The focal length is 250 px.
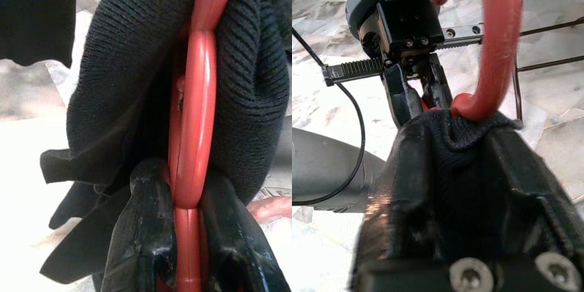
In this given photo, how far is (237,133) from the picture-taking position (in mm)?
77

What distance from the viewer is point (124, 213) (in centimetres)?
6.5

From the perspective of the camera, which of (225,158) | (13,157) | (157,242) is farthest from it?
(13,157)

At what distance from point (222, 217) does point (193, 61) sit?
41 millimetres

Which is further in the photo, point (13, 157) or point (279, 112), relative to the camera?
point (13, 157)

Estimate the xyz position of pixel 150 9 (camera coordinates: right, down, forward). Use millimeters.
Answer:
(1, -34, 62)

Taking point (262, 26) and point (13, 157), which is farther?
point (13, 157)

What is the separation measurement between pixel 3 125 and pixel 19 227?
34.0 centimetres

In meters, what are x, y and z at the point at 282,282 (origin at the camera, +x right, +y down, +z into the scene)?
(0.031, 0.031, 0.054)

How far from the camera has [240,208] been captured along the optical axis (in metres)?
0.066

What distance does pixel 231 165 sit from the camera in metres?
0.080

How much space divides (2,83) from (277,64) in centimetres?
101.0

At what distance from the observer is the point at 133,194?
0.235 feet

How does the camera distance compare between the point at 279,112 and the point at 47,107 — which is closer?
the point at 279,112

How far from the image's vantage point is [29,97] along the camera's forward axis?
89.0cm

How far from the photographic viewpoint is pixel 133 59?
7.2 cm

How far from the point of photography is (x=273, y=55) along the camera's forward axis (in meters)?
0.063

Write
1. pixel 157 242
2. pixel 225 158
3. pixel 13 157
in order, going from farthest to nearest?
pixel 13 157, pixel 225 158, pixel 157 242

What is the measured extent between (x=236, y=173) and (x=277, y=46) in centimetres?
4.0

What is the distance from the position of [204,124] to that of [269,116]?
0.022 m

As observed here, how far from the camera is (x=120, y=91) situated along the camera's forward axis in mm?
82

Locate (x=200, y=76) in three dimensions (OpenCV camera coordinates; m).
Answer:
(0.014, -0.018, 0.063)
